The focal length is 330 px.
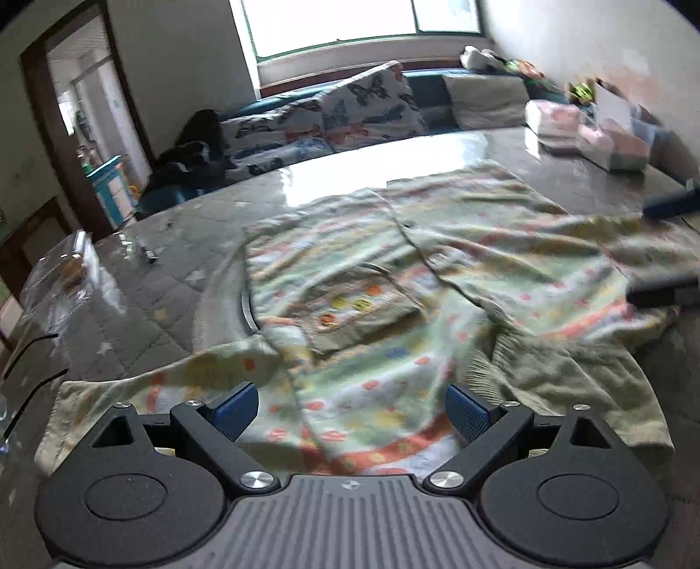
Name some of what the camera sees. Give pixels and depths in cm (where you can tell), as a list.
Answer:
- table [166, 307]: 29.4 cm
- crumpled clear plastic bag [66, 280]
- pale green garment [394, 280]: 25.8 cm

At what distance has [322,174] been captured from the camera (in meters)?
0.470

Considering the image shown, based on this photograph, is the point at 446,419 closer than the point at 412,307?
Yes

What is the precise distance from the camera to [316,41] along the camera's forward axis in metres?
1.982

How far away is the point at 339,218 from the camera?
1.162 ft

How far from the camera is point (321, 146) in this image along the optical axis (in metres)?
1.584

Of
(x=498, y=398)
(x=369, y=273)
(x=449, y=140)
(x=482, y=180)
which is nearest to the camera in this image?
(x=498, y=398)

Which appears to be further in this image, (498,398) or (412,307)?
(412,307)

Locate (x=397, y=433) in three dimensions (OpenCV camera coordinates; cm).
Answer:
(2.4, 6.5, 15.9)

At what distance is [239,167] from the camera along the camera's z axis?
153.6cm

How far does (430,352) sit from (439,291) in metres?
0.058

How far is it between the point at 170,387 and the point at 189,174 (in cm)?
136.3

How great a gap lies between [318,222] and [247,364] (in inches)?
7.93

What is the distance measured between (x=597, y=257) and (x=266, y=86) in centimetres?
230.9

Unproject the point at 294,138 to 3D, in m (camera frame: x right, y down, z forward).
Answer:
(-0.323, -0.936, 1.611)

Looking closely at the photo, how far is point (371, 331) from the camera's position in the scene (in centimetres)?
22.2

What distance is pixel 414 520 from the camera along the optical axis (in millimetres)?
45

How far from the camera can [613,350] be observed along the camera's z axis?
0.490 ft
